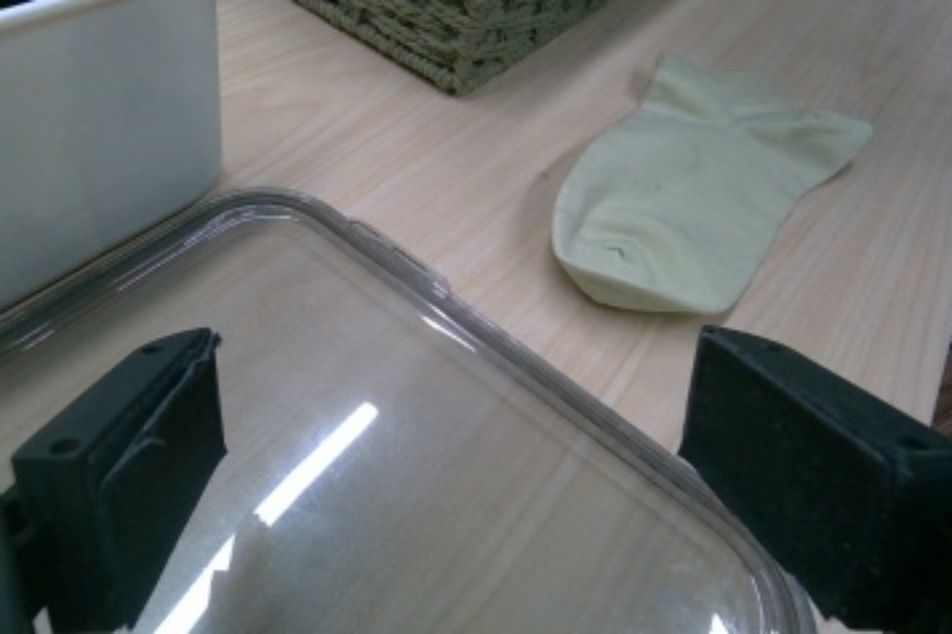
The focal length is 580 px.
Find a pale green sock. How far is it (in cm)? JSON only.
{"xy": [686, 185], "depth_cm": 23.3}
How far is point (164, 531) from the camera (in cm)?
7.6
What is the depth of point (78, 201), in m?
0.148
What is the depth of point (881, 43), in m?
0.339
